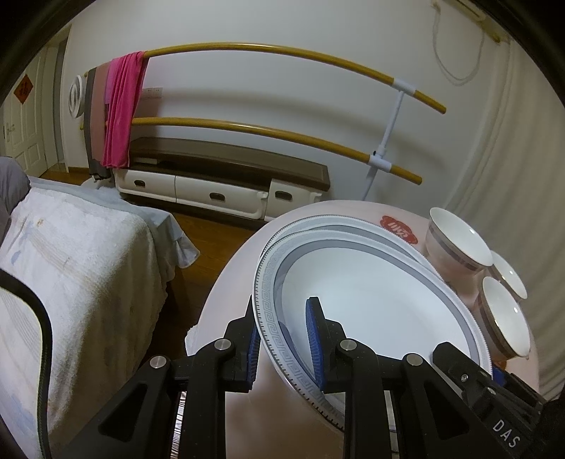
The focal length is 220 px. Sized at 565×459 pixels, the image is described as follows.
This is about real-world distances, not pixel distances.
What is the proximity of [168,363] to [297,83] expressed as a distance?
147.8cm

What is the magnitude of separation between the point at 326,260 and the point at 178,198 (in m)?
1.39

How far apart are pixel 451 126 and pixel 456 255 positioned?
1.54 meters

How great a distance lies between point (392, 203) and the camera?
5.093ft

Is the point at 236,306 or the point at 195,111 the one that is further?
the point at 195,111

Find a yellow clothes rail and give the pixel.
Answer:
(282, 51)

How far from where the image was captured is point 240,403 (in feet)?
0.45

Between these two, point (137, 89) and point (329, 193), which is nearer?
point (137, 89)

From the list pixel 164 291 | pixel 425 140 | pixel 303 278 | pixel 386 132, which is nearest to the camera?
pixel 303 278

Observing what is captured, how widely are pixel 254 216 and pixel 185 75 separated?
3.792 feet

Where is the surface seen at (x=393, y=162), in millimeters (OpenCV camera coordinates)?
(775, -595, 1347)

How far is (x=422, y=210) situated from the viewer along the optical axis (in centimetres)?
152.8

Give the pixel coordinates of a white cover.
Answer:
(70,268)

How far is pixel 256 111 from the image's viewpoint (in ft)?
4.06

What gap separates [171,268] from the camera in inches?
30.35

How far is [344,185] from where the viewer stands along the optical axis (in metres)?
1.53

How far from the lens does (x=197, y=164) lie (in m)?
1.23

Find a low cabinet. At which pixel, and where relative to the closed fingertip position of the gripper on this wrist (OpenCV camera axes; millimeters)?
(226, 179), offset (-349, -434, 1129)

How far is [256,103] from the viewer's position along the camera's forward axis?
1.21 metres

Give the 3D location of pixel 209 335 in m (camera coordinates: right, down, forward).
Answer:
(-0.064, 0.077, 0.172)
